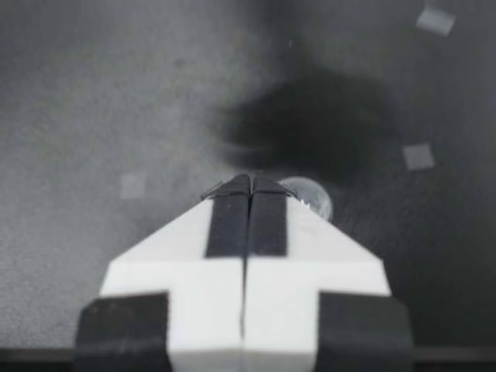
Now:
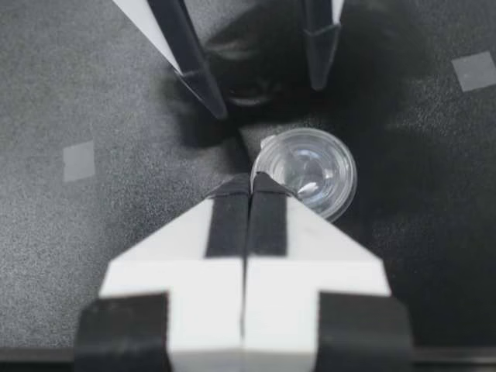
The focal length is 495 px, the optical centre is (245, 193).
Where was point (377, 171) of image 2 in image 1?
[346, 213]
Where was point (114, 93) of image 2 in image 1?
[163, 139]
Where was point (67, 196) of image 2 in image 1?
[121, 207]
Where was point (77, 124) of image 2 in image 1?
[134, 157]
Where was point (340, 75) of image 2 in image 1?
[326, 146]
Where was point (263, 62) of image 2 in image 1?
[273, 130]
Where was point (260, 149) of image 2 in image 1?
hidden
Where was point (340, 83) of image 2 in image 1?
[326, 151]
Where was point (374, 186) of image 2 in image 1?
[343, 223]
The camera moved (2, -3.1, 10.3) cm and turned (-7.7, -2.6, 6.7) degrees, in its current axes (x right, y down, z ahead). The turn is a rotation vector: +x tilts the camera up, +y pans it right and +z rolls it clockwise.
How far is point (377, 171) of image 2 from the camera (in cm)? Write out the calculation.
In image 1: (346, 213)
Lens distortion: small
With the camera's turn undone = (346, 213) rotated by (7.7, 2.6, -6.7) degrees = (368, 133)
Parallax in y = 133 - 171 = -38 px
Pixels from centre = 133 - 193 = -60 px
Depth = (focal length · move down - pixels from centre · move ahead) / parallax = (495 · (-3.1) - (-60) · 10.3) / (-38) = (-1534.5 - (-618)) / (-38) = -916.5 / (-38) = 24.1 cm
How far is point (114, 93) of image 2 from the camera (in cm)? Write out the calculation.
In image 1: (163, 139)
Lens distortion: small
With the camera's turn undone = (163, 139) rotated by (7.7, 2.6, -6.7) degrees = (175, 80)
Parallax in x = 175 - 114 = 61 px
Pixels from centre = 175 - 245 = -70 px
Depth = (focal length · move right - pixels from centre · move ahead) / parallax = (495 · 2 - (-70) · 10.3) / 61 = (990 - (-721)) / 61 = 1711 / 61 = 28.0 cm
